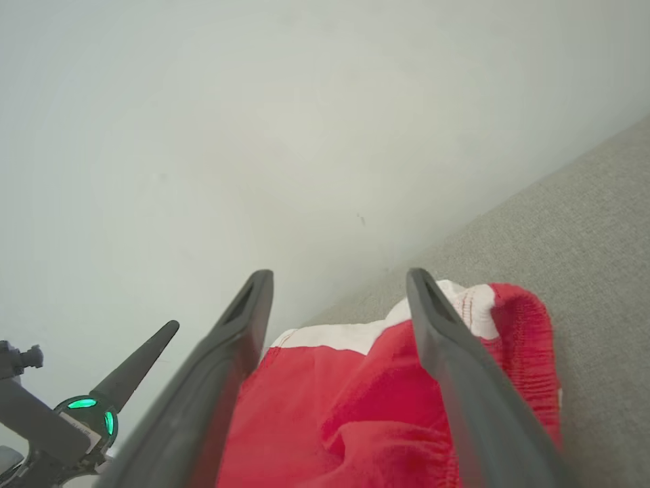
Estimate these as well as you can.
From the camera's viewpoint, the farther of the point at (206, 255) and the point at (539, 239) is the point at (206, 255).
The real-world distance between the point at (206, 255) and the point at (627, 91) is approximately 0.606 m.
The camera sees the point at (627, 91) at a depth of 0.338 m.
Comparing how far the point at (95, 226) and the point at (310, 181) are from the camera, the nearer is the point at (310, 181).
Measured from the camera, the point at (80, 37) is 0.409 m away.
